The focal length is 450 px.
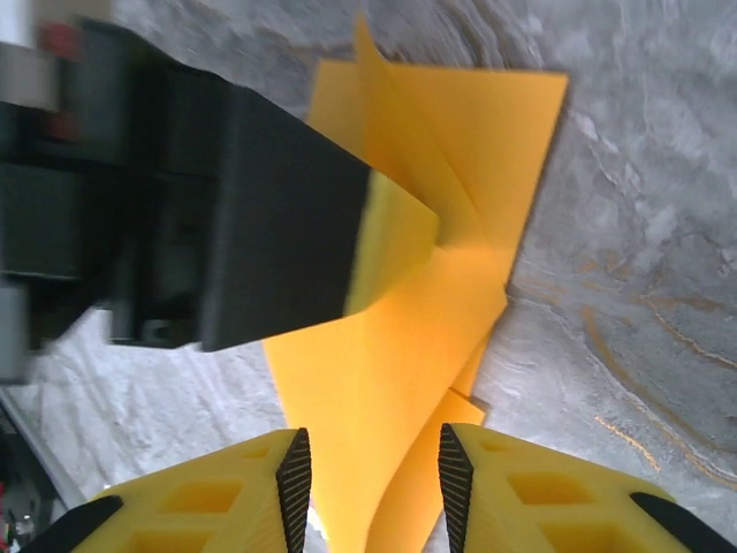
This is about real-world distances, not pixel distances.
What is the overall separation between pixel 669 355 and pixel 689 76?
0.067 metres

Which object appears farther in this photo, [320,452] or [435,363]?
[320,452]

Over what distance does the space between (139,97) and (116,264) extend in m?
0.036

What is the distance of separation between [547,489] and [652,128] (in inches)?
3.57

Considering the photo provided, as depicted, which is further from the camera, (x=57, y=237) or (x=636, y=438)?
(x=636, y=438)

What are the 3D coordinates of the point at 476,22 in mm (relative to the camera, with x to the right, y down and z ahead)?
(32, -77, 135)

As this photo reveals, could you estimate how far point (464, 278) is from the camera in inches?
5.47

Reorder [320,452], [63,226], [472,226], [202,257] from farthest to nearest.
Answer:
[320,452] > [472,226] > [202,257] > [63,226]

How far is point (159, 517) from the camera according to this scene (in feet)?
0.194

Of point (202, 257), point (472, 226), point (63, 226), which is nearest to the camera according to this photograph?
point (63, 226)

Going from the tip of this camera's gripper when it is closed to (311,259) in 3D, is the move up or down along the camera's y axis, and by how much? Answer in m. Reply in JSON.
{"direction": "up", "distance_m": 0.039}

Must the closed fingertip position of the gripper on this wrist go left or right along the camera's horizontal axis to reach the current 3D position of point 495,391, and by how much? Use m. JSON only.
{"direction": "right", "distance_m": 0.037}

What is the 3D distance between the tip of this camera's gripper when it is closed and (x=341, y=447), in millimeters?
83

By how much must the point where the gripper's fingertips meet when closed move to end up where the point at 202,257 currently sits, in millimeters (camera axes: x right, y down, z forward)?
(-40, -40, 11)

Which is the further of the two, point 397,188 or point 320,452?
point 320,452

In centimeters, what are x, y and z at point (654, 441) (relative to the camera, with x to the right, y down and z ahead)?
(7.2, 4.1, 11.2)

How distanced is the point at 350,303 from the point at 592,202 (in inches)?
2.74

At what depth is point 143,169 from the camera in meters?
0.092

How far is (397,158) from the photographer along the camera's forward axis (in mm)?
150

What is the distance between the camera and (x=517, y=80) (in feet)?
0.420

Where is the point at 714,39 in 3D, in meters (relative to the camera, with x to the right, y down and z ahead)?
(0.079, -0.055, 0.103)

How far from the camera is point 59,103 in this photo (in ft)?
0.255

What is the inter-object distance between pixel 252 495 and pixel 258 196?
0.163 ft

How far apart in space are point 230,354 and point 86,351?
0.153 m

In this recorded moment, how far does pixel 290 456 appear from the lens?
7.7 centimetres

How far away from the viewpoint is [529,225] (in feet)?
0.421

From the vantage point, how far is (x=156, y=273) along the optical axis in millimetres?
102
